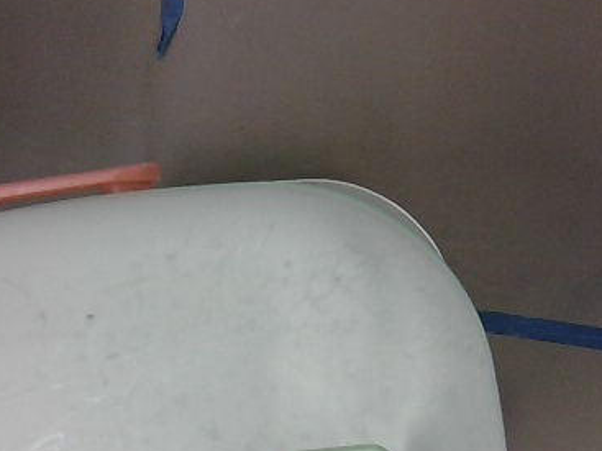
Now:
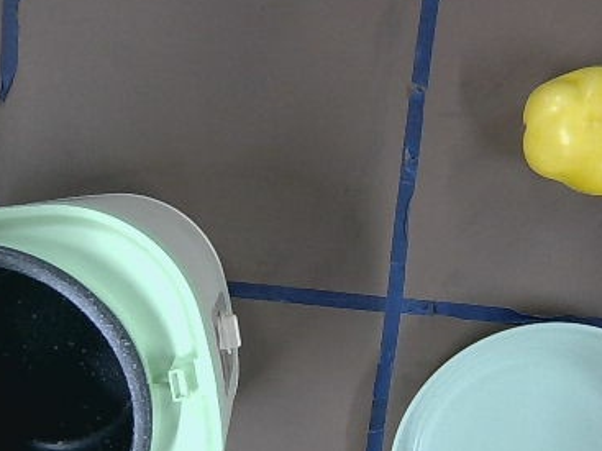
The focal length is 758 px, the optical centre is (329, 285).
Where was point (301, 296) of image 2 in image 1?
[545, 330]
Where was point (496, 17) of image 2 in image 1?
out of view
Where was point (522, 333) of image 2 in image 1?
out of view
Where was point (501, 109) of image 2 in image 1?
out of view
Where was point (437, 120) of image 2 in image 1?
out of view
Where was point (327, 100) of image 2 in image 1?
out of view
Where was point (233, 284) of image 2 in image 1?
hidden
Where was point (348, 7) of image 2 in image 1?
out of view
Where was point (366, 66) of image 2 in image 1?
out of view
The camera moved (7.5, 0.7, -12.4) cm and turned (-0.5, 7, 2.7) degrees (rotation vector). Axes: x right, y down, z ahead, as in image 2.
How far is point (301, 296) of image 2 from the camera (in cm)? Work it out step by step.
Same point in image 1: (545, 330)
Lens distortion: small
Without the rotation = (545, 330) rotated by (0.5, -7, -2.7) degrees = (449, 314)
Shift in x = 449 − 301 = 148 px
Pixels from centre = 449 − 329 = 120 px
Depth = (focal length × move right − pixels from centre × move ahead) / shift = (758 × 7.5 − 120 × (-12.4)) / 148 = (5685 − (-1488)) / 148 = 7173 / 148 = 48.5 cm
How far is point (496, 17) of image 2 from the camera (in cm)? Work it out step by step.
Same point in image 1: out of view, so can't triangulate
Depth ≈ 45.3 cm
